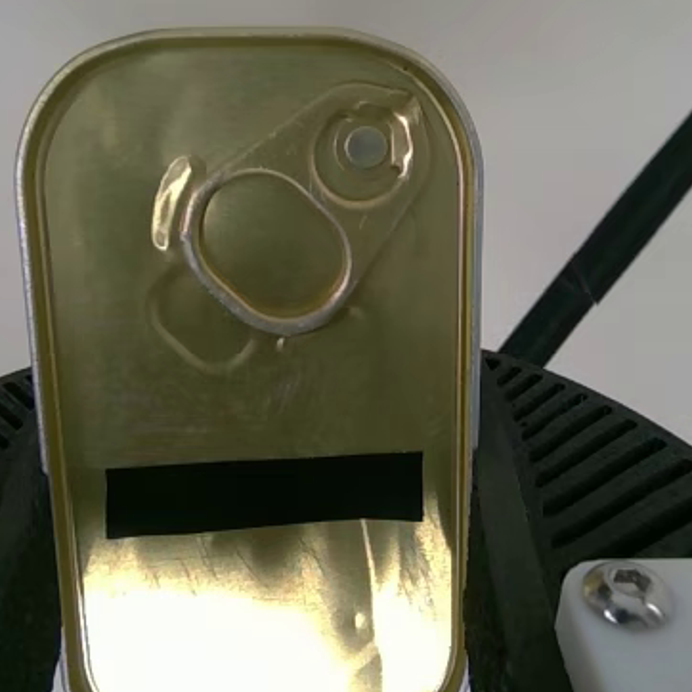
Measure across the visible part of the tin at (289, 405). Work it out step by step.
True span ≈ 5.5 cm
Edge pixels: (37, 405), (476, 405)
Span in the image = 476 − 37 = 439 px
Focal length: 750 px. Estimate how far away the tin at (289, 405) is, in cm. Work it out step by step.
Depth = focal length × true span ÷ span in the image = 750 × 5.5 ÷ 439 = 9.4 cm
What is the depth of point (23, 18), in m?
0.229
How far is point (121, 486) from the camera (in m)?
0.094
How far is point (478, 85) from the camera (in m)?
0.255
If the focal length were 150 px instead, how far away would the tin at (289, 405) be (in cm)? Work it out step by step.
Depth = focal length × true span ÷ span in the image = 150 × 5.5 ÷ 439 = 1.9 cm
